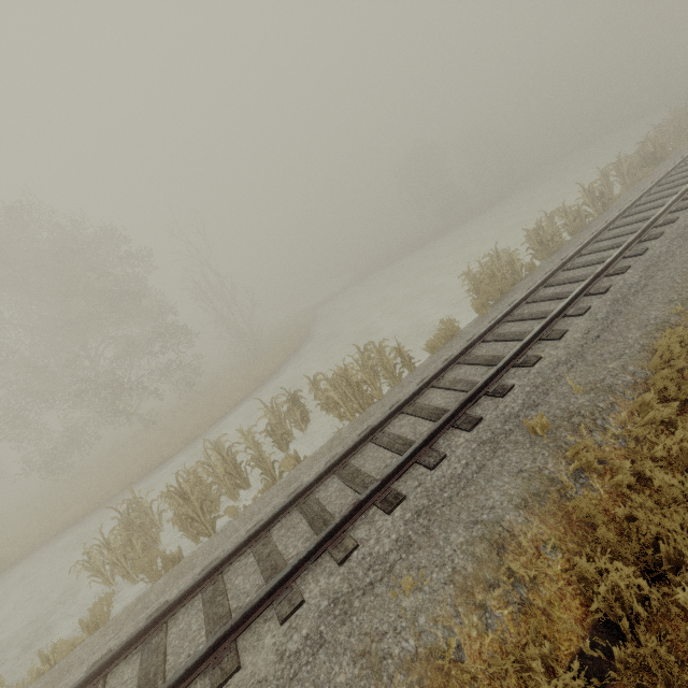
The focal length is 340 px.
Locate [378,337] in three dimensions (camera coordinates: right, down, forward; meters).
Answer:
(1.83, -0.37, 18.03)

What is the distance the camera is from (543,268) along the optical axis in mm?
12047

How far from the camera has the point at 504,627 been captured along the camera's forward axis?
361 cm

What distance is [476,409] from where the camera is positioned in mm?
6461

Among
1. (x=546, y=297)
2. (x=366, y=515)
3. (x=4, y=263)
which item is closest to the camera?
(x=366, y=515)

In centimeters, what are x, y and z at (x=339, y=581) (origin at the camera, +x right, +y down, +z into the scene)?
(-7, 320, 465)

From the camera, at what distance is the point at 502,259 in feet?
45.2

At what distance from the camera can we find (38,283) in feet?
66.4

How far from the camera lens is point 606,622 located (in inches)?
136

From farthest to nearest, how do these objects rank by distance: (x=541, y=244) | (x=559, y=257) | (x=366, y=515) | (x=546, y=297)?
(x=541, y=244) > (x=559, y=257) > (x=546, y=297) > (x=366, y=515)

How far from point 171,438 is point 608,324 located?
20.4 m

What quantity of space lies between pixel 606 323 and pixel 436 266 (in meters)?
22.6

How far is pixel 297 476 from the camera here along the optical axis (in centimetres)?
799

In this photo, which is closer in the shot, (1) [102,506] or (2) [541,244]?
(2) [541,244]

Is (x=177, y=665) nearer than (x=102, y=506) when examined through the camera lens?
Yes

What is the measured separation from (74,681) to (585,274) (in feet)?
44.3

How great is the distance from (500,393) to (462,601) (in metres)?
3.58

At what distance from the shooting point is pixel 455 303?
53.9 ft

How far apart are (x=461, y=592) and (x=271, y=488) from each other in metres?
5.24

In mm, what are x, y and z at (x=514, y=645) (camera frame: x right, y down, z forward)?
(1736, 3071, 3504)

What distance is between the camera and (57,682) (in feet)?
19.6
